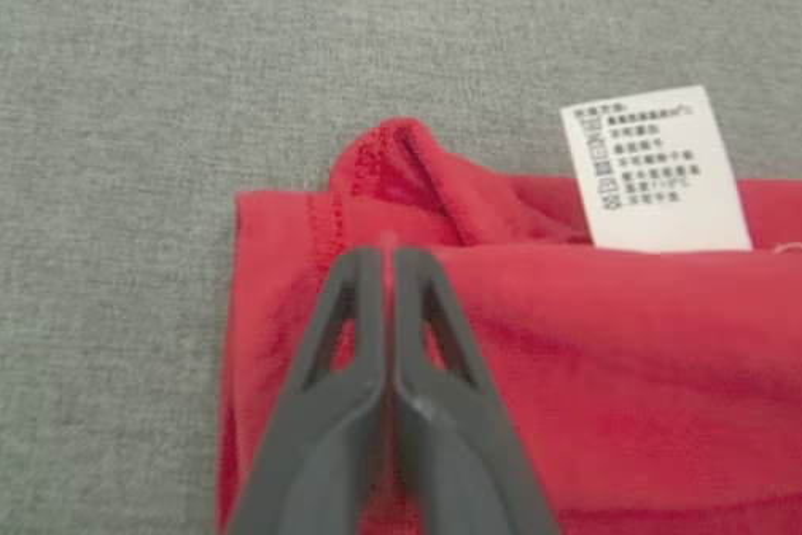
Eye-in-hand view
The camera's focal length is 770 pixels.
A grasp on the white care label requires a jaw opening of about 1 in.
